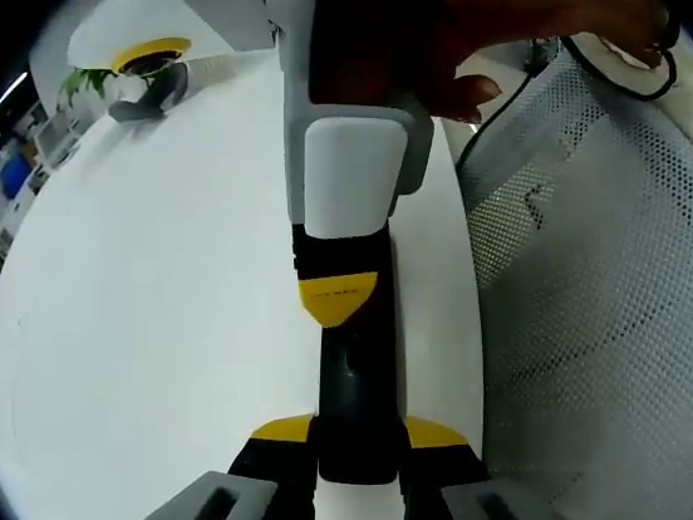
Q1. Which of the point at (x=198, y=412) and the point at (x=313, y=294) is at the greater distance from the camera?
1: the point at (x=313, y=294)
2: the point at (x=198, y=412)
A1. 2: the point at (x=198, y=412)

Q2. How much greater is the camera distance to the point at (x=268, y=148) than to the point at (x=436, y=354)?
1: 50 millimetres
2: 104 millimetres
3: 24 millimetres
4: 12 millimetres
A2. 2: 104 millimetres

Q3. Find the depth of the point at (x=204, y=449).
1: 171 millimetres
2: 67 millimetres
3: 107 millimetres
4: 42 millimetres
A3. 3: 107 millimetres

Q4. What depth would a depth sensor at the camera report for the point at (x=349, y=482)?
1: 436 millimetres
2: 42 millimetres
3: 92 millimetres
4: 200 millimetres
A4. 3: 92 millimetres

Q5. What's the length of the vector from the point at (x=313, y=294) to the point at (x=349, y=482)?
1: 92 millimetres
2: 62 millimetres
3: 137 millimetres
A5. 1: 92 millimetres

Q6. I'd like the distance from the camera to the point at (x=342, y=352).
1: 123 millimetres
2: 14 millimetres
3: 28 millimetres
4: 59 millimetres
A6. 1: 123 millimetres

Q7. dist the point at (x=198, y=412) to the point at (x=268, y=148)?
1: 225 millimetres
2: 150 millimetres
3: 100 millimetres
A7. 1: 225 millimetres

